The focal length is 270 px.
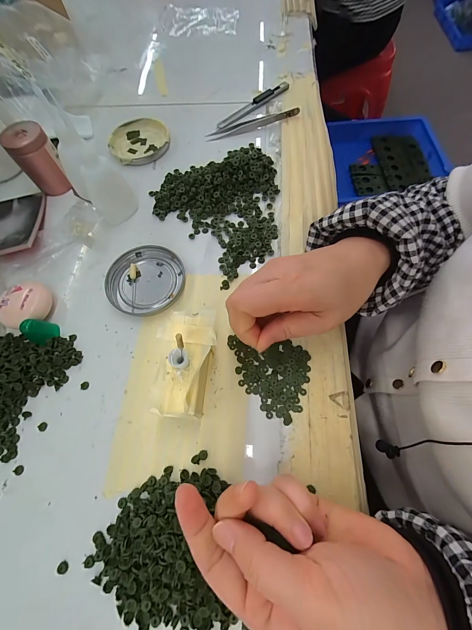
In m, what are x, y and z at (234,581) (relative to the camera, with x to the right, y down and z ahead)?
(-0.001, 0.141, 0.144)

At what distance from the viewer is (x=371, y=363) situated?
319 mm

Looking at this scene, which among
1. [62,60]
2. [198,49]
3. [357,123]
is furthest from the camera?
[357,123]

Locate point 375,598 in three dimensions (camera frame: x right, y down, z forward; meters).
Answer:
(0.061, 0.125, 0.120)

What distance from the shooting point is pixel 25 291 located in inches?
10.22

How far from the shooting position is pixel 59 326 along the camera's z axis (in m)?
0.269

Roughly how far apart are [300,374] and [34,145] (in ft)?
1.191

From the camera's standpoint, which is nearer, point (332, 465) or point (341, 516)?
point (341, 516)

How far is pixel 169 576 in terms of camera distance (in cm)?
17.9

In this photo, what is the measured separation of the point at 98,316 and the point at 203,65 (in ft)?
1.788

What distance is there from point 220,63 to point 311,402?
0.633 m

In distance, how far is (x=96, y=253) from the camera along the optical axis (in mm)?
302

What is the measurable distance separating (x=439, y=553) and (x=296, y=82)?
545 mm

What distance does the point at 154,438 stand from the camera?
0.742 ft

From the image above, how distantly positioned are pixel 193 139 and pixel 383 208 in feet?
0.920

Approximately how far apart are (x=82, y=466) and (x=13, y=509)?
5.7cm

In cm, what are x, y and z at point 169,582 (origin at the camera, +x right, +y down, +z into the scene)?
(-4.4, 17.5, 17.8)

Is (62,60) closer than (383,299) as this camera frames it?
No

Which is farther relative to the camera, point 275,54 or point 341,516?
point 275,54

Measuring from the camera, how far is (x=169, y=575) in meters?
0.179

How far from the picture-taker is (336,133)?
950mm

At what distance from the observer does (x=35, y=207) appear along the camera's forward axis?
321mm

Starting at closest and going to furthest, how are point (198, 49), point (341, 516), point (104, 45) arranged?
1. point (341, 516)
2. point (198, 49)
3. point (104, 45)
